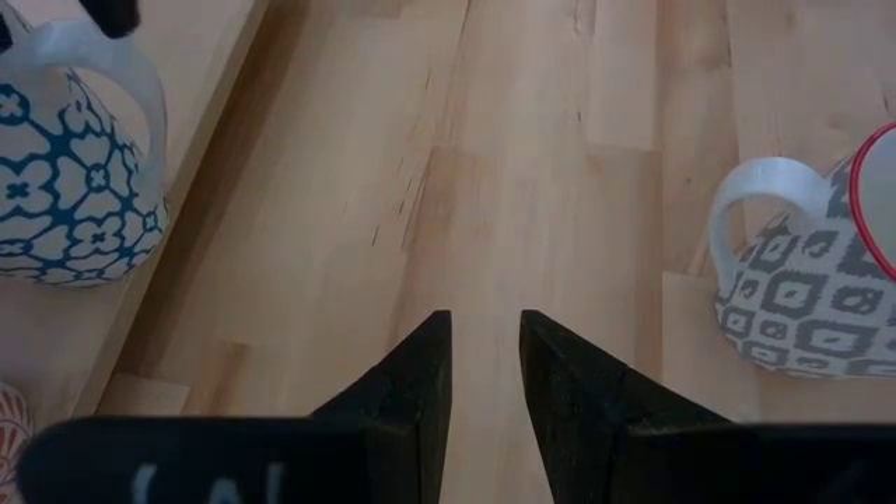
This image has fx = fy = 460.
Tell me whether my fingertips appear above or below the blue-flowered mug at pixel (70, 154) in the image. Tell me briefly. In the image, the fingertips are below the blue-flowered mug at pixel (70, 154).
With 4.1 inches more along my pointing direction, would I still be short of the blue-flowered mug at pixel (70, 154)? No.
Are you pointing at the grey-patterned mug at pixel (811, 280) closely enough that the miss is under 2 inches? No.
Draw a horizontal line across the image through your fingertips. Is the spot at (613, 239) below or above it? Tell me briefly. The spot at (613, 239) appears above the fingertips in the image.
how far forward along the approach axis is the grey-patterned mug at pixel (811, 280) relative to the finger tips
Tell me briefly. Approx. 2 inches.
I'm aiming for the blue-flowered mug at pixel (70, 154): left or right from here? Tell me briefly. Easy: left.
